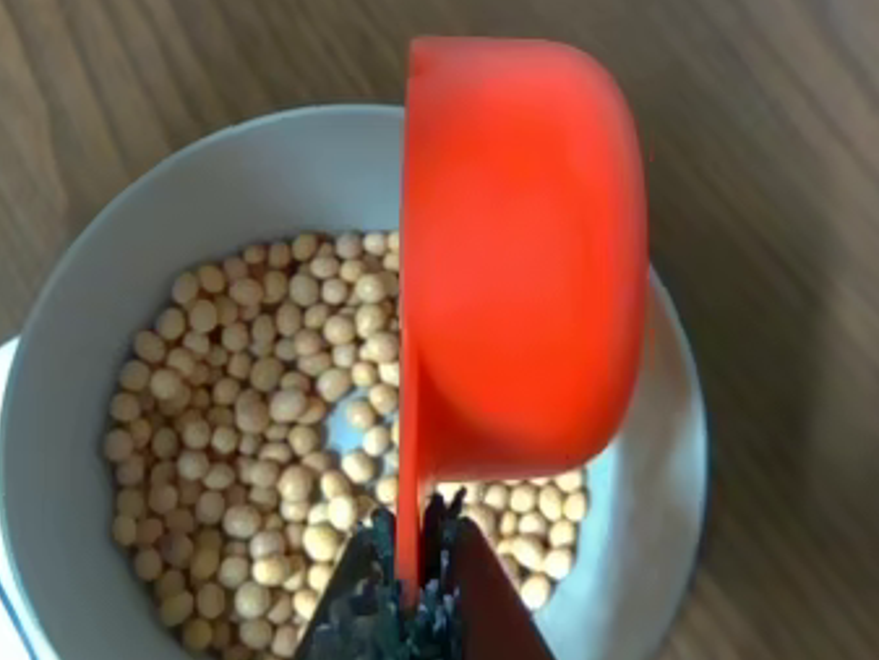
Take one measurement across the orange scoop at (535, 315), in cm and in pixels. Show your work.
Real size ≈ 2.7 cm
Endpoints: (403, 313), (643, 318)
Size in the image = √((643 - 403)² + (318 - 313)²) = 240 px
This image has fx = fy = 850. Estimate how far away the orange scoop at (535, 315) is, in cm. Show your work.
Depth = focal length · real size / size in the image = 850 · 2.7 / 240 = 9.6 cm
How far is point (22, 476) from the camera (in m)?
0.145
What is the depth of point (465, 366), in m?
0.094
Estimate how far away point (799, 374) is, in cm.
22.5
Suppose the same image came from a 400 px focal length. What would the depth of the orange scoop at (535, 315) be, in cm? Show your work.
Depth = focal length · real size / size in the image = 400 · 2.7 / 240 = 4.5 cm
